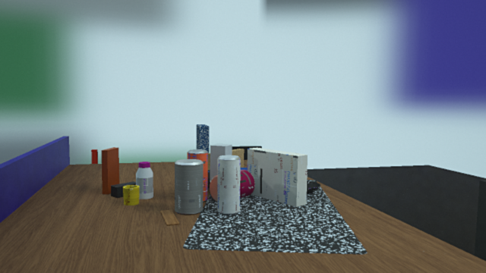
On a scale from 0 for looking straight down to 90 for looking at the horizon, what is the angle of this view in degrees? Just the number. 85
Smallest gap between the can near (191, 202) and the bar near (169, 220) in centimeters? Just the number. 0.6
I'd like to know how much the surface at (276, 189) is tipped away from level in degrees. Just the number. 90
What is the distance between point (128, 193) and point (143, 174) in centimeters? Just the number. 7.7
